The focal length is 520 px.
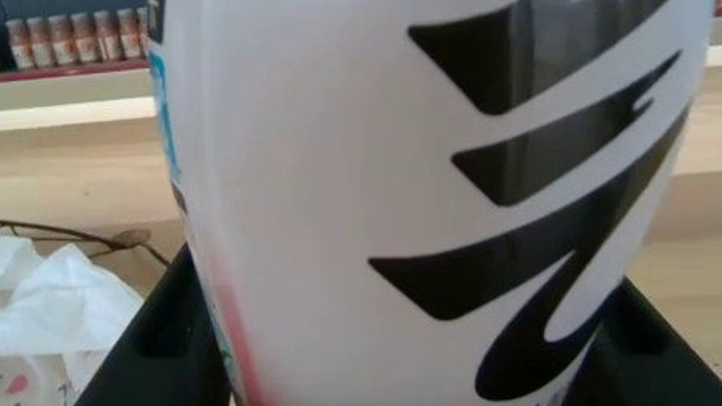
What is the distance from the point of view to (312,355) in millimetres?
65

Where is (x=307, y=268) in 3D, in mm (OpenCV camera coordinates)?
(-6, 7, 58)

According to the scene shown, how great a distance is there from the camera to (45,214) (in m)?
0.599

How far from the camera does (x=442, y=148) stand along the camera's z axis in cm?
5.1

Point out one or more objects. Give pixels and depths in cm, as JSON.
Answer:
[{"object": "white bottle", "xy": [426, 172], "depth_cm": 5.2}]

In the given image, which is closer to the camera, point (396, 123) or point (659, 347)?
point (396, 123)

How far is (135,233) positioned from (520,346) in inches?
23.37

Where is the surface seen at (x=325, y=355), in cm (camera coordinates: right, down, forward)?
(-0.4, 1.9, 6.4)

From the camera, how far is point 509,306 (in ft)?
0.201

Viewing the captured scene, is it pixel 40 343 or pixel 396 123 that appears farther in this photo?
pixel 40 343

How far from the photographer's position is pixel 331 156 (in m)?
0.051

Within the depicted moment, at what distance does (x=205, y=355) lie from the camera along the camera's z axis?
0.260ft

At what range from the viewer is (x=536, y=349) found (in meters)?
0.067

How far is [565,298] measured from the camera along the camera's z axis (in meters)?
0.064

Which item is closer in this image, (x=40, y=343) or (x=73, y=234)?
(x=40, y=343)

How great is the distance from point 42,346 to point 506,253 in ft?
1.173

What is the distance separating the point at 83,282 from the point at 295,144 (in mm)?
341

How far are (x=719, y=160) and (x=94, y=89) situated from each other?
0.663m
